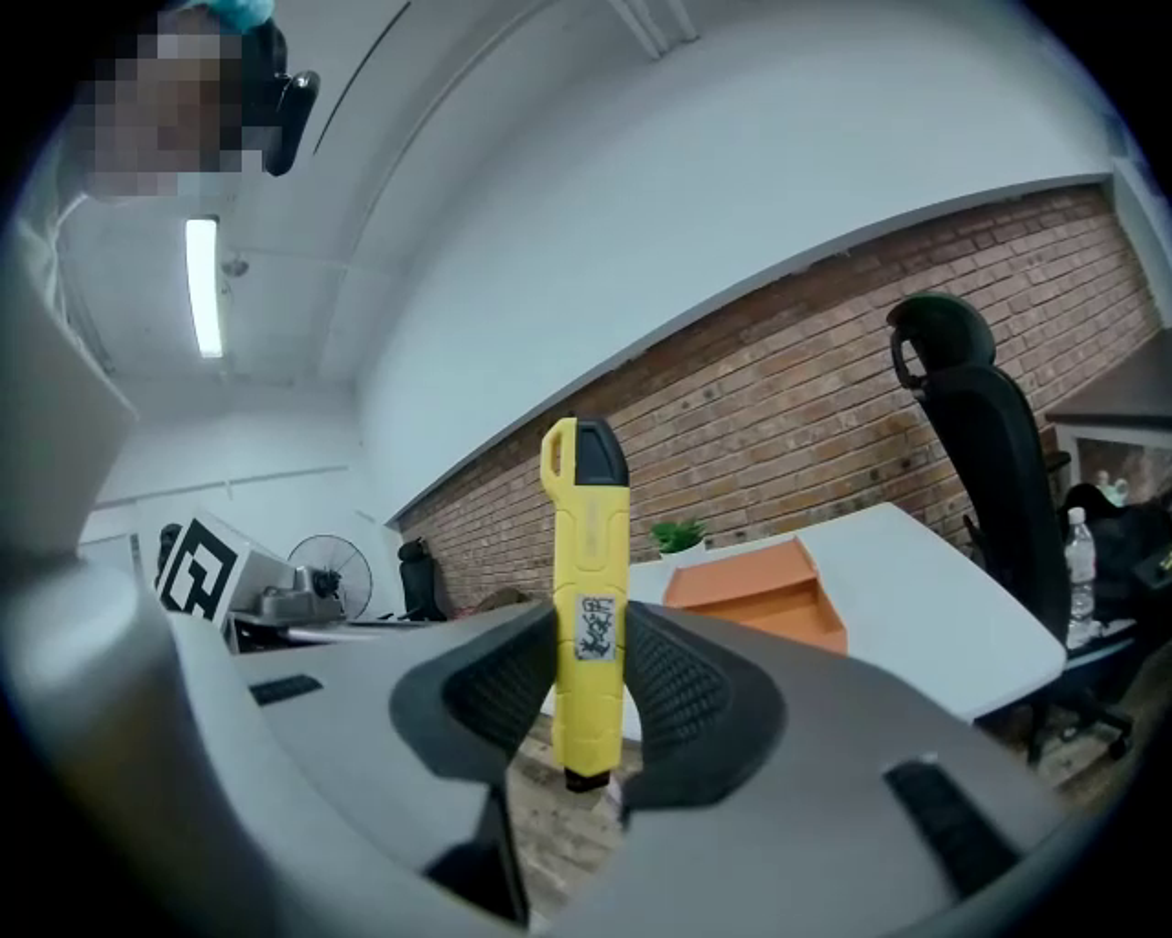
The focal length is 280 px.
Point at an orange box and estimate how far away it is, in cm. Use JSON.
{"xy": [771, 590], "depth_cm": 35.4}
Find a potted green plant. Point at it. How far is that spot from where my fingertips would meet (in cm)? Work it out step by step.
Where the fingertips would meet: pixel (570, 598), depth: about 10.7 cm
Potted green plant: pixel (678, 539), depth: about 59.8 cm
Ahead = object depth - fingertip depth = 59.8 - 10.7 = 49.1 cm
Right of the fingertips: about 21.2 cm
Down from the fingertips: about 10.9 cm
Straight-line distance = sqrt(ahead^2 + right^2 + down^2) = sqrt(49.1^2 + 21.2^2 + 10.9^2) = 54.6 cm
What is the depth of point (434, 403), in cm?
158.6
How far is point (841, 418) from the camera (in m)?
0.646
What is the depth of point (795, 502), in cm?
74.6
